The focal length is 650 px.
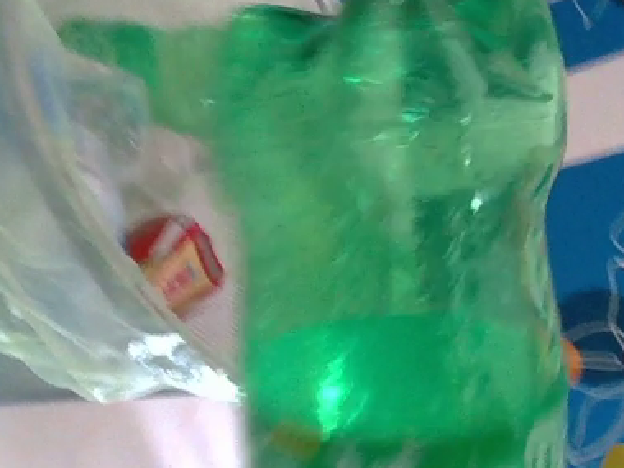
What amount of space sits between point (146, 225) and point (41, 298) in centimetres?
21.1

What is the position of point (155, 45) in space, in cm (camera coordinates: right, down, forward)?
(-8.7, -10.5, 35.3)

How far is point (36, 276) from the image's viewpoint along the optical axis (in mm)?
167

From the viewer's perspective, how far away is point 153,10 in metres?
0.362

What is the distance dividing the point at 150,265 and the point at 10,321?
171mm

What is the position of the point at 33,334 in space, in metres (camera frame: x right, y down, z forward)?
(-0.081, 0.029, 0.181)

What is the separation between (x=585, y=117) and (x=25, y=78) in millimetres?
752

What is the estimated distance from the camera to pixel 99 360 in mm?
183

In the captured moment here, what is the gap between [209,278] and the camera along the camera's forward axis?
15.07 inches

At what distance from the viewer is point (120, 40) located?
1.159ft

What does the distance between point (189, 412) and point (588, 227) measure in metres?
0.505

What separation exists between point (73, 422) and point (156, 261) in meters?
0.204

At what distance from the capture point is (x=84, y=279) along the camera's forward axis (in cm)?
17.0

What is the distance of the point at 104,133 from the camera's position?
280mm

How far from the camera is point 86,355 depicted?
0.182 meters

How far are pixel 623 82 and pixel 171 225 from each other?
24.55 inches

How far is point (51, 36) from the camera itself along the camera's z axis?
0.176 m

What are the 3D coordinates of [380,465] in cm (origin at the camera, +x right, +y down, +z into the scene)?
(1.0, 3.5, 9.9)
